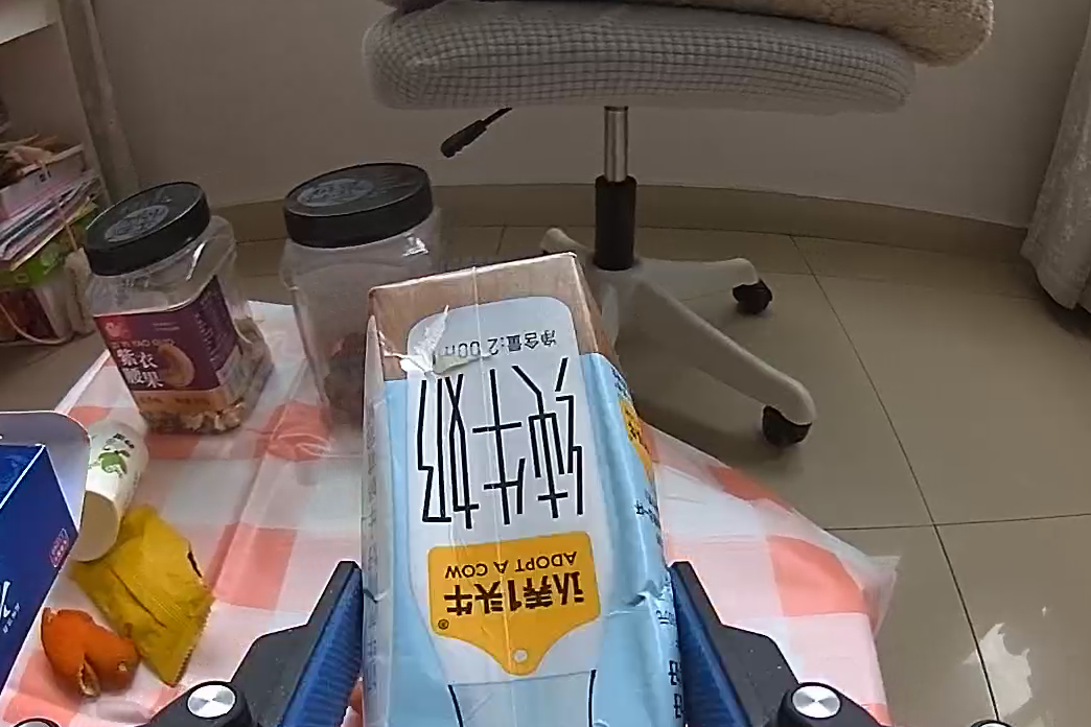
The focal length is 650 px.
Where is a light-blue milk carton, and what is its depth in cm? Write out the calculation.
Position in the image: (519, 573)
Edge pixels: (363, 581), (662, 556)
Size in pixels = sqrt((662 - 363)^2 + (581 - 556)^2) = 300 px
True size: about 5.1 cm
Depth = focal length * true size / size in pixels = 650 * 5.1 / 300 = 11.0 cm
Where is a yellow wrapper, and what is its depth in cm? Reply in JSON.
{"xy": [143, 584], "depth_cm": 31.5}
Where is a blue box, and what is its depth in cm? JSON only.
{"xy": [10, 572], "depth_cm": 14.4}
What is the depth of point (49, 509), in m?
0.169
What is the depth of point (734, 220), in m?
1.212
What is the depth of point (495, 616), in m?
0.099
